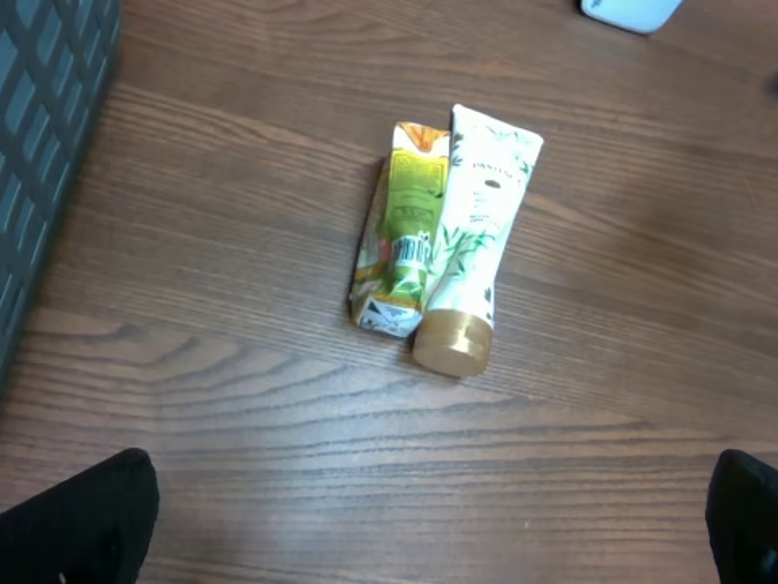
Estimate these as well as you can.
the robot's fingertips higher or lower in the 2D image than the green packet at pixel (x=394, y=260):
lower
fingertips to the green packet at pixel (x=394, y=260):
0.22 m
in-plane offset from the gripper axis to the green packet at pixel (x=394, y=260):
left: 0.02 m and down: 0.05 m
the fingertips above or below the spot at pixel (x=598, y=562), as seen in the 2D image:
above
